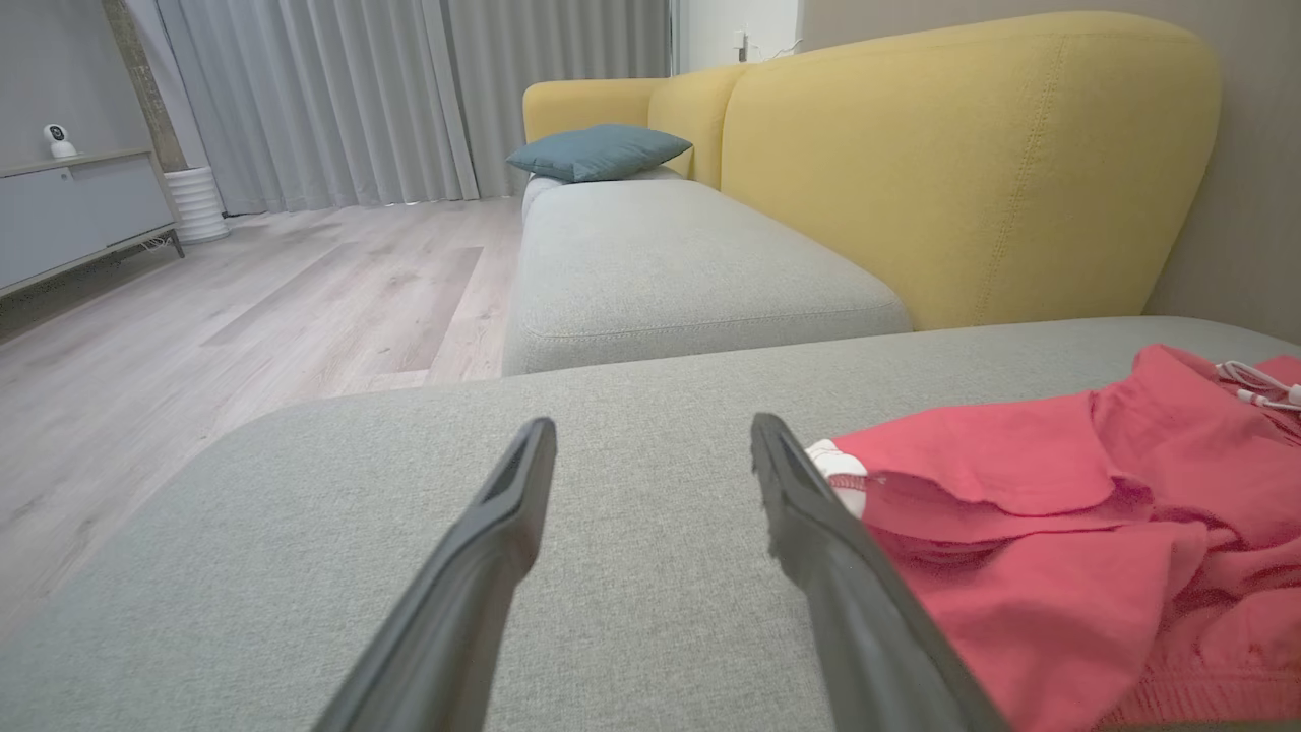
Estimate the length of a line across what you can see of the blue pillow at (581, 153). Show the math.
Physical span ≈ 66.8 cm
Edge pixels: (507, 160), (691, 145)
Apparent span = √((691 − 507)² + (160 − 145)²) = 185 px
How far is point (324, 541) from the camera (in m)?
0.27
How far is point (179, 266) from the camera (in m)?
2.21
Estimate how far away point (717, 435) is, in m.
0.34
